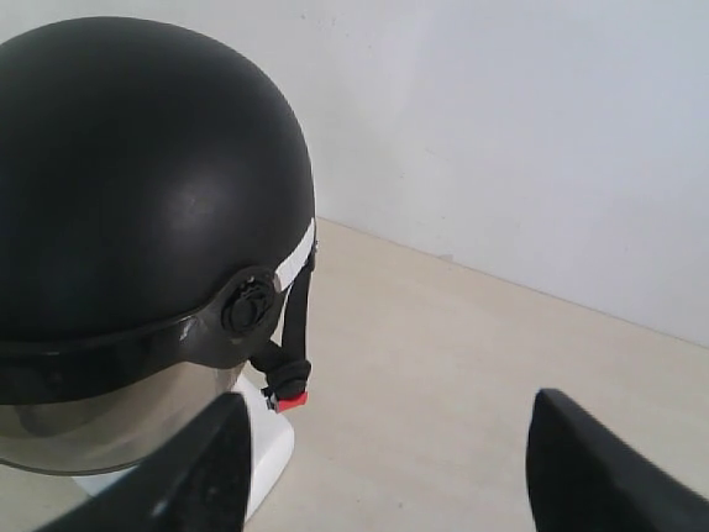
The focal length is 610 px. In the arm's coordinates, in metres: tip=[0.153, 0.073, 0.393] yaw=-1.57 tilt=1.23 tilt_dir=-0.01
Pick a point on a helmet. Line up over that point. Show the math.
Helmet: at (137, 185)
Where the gripper would land: below the image
Offset right in the image ≈ -0.115 m
Offset up in the image ≈ 0.173 m
Image right, in the arm's axes = (cos(yaw), sin(yaw)) = (cos(-1.57), sin(-1.57)) = (0.001, -1.000)
Image up, in the arm's axes = (-sin(yaw), cos(yaw)) = (1.000, 0.001)
Move = offset right × image right + offset up × image up = -0.115 × (0.001, -1.000) + 0.173 × (1.000, 0.001) = (0.173, 0.115) m
New position = tip + move = (0.153, 0.073) + (0.173, 0.115) = (0.326, 0.188) m
Length of the move = √(0.173² + 0.115²) = 0.208 m
Lined up to begin with (within 0.02 m)? 0.208 ≥ 0.02, so no
